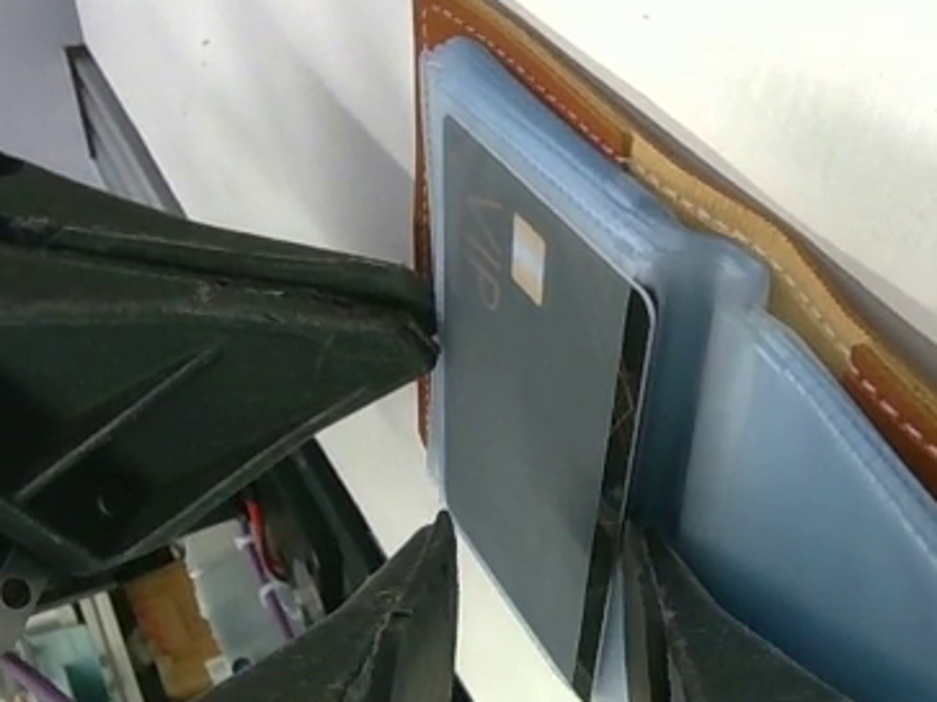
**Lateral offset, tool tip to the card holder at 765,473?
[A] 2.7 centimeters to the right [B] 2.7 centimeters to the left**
[A]

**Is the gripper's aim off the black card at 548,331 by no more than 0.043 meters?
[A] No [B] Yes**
[B]

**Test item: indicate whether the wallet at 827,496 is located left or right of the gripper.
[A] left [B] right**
[B]

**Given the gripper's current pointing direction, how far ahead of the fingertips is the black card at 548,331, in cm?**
1.8 centimeters.

